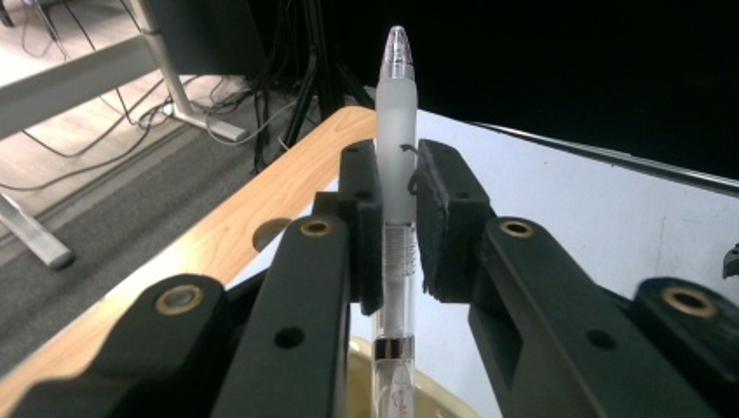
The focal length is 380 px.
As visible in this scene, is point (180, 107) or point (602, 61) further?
point (180, 107)

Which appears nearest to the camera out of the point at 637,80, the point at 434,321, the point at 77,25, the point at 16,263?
the point at 434,321

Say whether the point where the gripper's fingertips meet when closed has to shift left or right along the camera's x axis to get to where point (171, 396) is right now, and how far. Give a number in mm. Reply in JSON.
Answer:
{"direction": "left", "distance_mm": 31}

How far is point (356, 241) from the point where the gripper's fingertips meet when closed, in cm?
2.6

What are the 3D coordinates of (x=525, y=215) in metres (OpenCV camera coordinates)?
(0.148, 0.006, 0.358)

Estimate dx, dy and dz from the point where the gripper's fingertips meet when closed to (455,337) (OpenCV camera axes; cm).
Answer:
(5.8, 9.7, 16.7)

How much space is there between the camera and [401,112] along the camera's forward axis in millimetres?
104

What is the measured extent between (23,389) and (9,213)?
4.450 feet

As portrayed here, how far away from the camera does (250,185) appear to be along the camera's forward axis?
0.43 meters

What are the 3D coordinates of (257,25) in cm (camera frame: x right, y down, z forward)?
(-51.3, -84.0, 171.5)

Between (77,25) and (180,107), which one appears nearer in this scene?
(180,107)

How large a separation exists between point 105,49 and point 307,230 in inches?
67.19

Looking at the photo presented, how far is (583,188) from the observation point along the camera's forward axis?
382 millimetres

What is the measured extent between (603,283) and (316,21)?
1.22m

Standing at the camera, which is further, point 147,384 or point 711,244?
point 711,244

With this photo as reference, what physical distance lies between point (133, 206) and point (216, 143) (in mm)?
424

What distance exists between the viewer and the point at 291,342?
0.06 meters

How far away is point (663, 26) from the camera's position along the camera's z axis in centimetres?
69.6

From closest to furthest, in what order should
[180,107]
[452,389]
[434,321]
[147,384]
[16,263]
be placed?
[147,384]
[452,389]
[434,321]
[16,263]
[180,107]

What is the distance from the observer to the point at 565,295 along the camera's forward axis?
62 millimetres

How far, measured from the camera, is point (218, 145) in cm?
160.3

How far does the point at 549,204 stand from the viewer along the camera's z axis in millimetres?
367

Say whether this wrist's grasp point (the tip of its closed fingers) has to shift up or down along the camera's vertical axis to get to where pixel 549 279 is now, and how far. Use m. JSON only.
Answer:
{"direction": "down", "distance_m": 0.017}

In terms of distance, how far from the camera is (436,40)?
1025 mm

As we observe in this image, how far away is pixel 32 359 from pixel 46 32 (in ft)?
9.09

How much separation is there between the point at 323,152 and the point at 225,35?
4.984 ft

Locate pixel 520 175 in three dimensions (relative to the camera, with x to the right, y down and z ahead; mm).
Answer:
(159, -36, 399)
